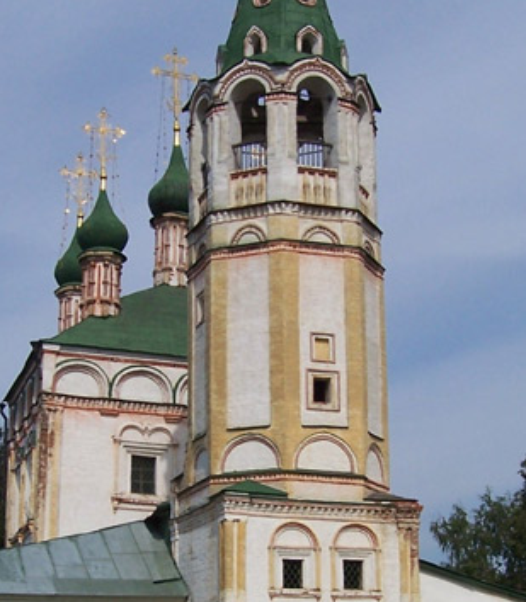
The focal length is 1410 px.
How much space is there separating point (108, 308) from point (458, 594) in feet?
49.9

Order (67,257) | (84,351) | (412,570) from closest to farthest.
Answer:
(412,570), (84,351), (67,257)

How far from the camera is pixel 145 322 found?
123 ft

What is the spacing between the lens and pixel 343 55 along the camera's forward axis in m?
27.8

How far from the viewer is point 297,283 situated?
1002 inches

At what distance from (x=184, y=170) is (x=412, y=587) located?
2008 cm

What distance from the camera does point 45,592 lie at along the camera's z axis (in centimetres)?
2450

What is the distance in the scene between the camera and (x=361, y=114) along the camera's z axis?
27494 mm

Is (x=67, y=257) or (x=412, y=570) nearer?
(x=412, y=570)

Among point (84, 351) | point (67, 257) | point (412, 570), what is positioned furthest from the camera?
point (67, 257)

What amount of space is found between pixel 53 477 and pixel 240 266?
10.9 metres

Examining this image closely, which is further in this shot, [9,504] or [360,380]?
[9,504]

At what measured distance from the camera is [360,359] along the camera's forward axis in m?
25.4

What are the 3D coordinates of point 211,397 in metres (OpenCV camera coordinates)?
(-0.92, 1.73, 25.30)

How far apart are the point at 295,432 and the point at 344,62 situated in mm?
7671

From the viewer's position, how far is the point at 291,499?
2404cm

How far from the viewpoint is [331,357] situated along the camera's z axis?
25.4m

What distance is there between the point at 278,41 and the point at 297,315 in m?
5.60

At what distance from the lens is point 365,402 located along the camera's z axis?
25422 millimetres

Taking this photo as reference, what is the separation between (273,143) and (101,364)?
1134 centimetres

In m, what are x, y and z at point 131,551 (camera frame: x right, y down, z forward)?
(-2.48, 4.74, 26.43)

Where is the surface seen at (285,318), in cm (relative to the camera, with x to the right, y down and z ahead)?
(40, 32, 2516)

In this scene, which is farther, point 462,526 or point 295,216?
point 462,526
